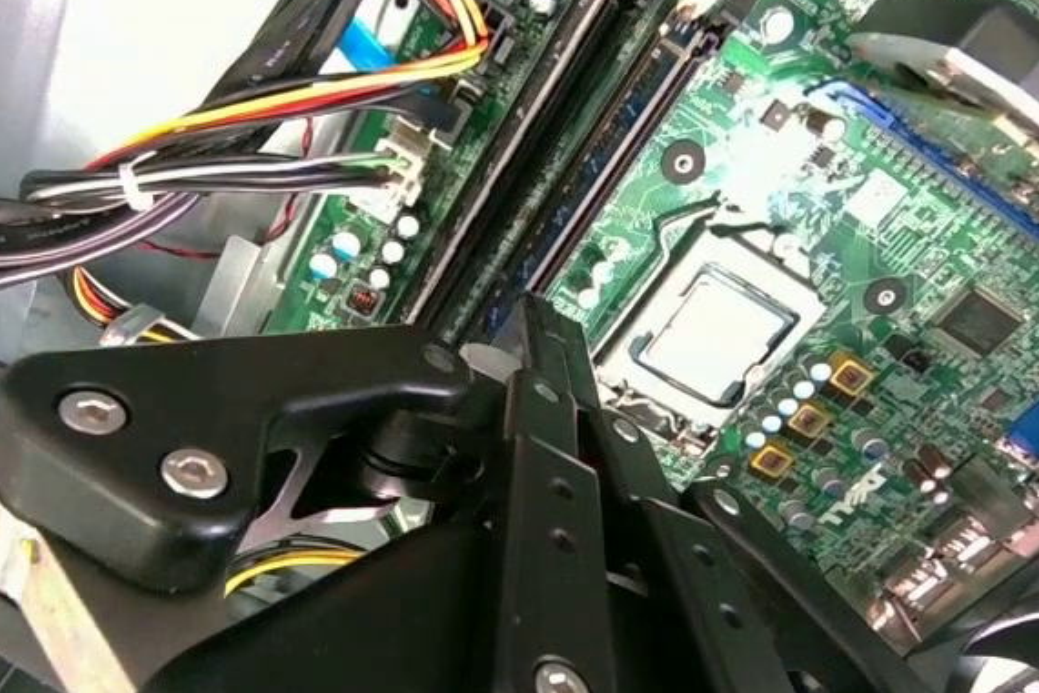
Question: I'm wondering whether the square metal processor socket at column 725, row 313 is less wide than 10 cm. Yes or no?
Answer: Yes.

